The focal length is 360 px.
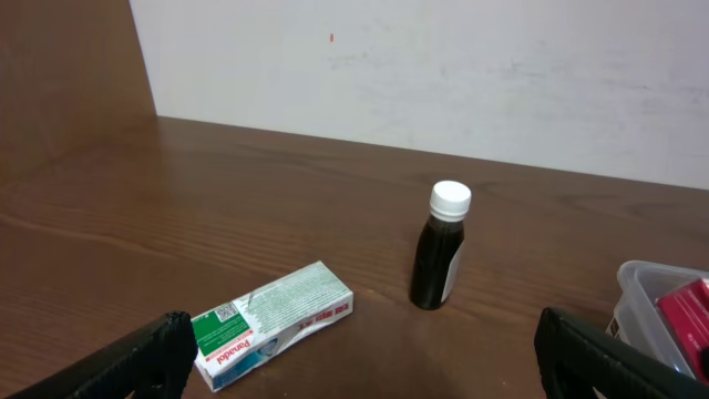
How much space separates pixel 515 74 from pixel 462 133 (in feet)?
0.371

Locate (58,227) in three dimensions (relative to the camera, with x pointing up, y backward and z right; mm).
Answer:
(-30, -394, -332)

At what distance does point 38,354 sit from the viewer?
0.265 meters

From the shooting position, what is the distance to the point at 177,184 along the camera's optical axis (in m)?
0.485

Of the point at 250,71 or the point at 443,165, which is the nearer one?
the point at 443,165

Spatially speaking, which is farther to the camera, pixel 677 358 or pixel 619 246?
pixel 619 246

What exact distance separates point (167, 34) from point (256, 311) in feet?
1.838

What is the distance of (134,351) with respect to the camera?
72mm

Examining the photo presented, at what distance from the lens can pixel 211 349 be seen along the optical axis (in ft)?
0.794

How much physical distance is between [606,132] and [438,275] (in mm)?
413

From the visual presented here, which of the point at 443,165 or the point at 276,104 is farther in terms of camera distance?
the point at 276,104

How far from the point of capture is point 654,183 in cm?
55.2

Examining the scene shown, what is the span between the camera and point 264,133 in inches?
25.73

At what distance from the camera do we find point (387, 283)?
0.346m

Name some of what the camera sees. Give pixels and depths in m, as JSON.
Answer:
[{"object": "container", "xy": [639, 314], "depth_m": 0.193}]

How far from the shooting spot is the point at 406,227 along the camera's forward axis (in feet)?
1.391

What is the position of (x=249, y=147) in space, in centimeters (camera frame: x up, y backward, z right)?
(8.7, -59.5, -17.8)

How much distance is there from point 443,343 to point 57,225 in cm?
42.9
